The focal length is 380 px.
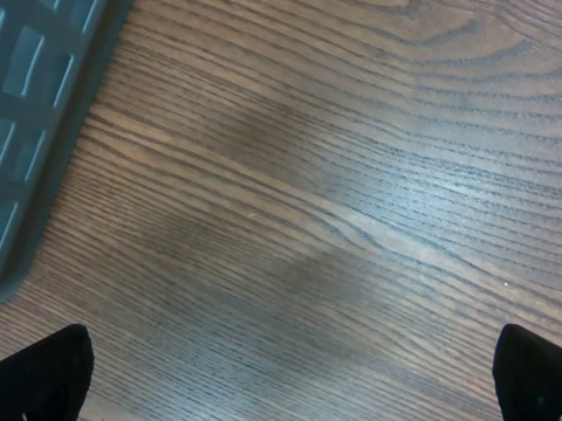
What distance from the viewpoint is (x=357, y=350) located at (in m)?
0.21

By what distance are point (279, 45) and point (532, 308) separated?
0.20 meters

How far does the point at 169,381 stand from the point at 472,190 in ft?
0.67

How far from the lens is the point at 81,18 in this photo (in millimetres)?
167

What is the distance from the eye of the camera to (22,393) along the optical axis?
0.07m

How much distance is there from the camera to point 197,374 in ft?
0.73

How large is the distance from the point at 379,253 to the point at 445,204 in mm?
45

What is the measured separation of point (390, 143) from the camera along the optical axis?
0.688 feet

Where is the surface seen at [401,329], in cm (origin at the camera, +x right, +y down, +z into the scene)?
(6.8, 6.7, 21.2)

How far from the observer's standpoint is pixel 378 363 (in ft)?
0.70

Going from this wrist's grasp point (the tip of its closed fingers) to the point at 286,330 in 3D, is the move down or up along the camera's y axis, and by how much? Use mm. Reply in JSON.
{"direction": "down", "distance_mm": 35}

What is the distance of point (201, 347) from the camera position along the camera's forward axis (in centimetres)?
22.1

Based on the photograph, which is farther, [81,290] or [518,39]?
[81,290]

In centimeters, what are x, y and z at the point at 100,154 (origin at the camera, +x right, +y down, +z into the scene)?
(-10.5, -3.2, 22.2)

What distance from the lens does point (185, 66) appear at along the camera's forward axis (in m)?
0.22

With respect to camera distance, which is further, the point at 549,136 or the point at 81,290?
the point at 81,290

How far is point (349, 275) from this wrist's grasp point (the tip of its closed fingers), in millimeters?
124

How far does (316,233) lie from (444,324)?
88 mm

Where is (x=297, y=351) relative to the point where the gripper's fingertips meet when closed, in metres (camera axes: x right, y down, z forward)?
(0.009, 0.047, 0.122)

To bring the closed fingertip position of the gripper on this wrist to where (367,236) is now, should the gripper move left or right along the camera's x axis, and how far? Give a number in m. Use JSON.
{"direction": "right", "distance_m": 0.047}

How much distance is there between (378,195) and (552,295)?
0.362 ft

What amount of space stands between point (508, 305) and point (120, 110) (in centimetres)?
24.6

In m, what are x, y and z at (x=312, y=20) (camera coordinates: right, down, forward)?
(0.017, -0.106, 0.211)

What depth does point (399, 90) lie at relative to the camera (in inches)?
8.21
